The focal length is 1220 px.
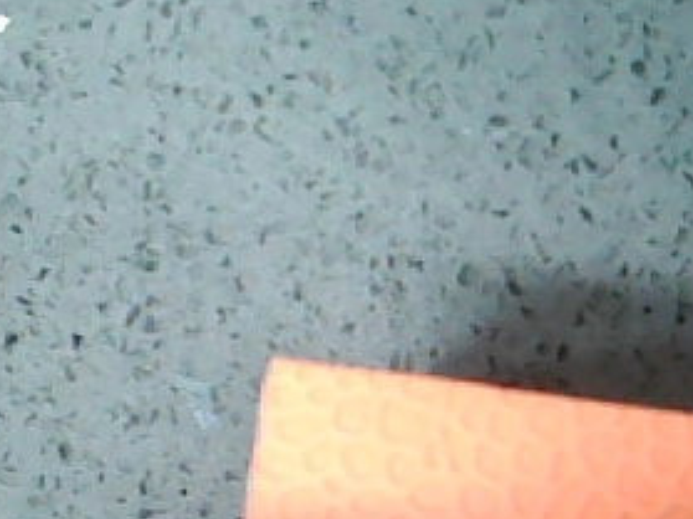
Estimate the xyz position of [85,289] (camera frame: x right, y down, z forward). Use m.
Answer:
(-0.040, 0.005, 0.200)

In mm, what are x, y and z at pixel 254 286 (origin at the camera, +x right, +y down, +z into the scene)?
(-14, 4, 193)

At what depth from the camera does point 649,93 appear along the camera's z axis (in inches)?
7.13

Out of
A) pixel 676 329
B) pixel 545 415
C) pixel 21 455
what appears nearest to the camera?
pixel 545 415

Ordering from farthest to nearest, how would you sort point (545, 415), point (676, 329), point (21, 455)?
point (21, 455) → point (676, 329) → point (545, 415)

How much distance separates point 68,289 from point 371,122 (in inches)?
2.14

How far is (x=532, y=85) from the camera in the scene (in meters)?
0.187

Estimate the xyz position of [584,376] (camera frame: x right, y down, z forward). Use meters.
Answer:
(0.035, 0.017, 0.177)

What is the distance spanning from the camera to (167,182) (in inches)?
7.86

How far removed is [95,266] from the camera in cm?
20.0

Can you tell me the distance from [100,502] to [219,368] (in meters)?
0.027

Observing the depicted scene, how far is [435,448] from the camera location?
4.64 inches

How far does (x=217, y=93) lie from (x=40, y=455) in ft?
0.206

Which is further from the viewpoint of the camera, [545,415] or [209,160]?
[209,160]

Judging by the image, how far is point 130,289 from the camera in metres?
0.198

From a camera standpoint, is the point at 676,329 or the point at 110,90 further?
the point at 110,90

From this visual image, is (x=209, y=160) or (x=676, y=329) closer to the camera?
(x=676, y=329)

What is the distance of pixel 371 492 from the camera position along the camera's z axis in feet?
0.387

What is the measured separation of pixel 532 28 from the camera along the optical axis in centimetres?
18.8

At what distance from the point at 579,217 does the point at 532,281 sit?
0.040ft

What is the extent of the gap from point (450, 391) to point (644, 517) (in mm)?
22

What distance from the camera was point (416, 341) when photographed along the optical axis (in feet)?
0.607
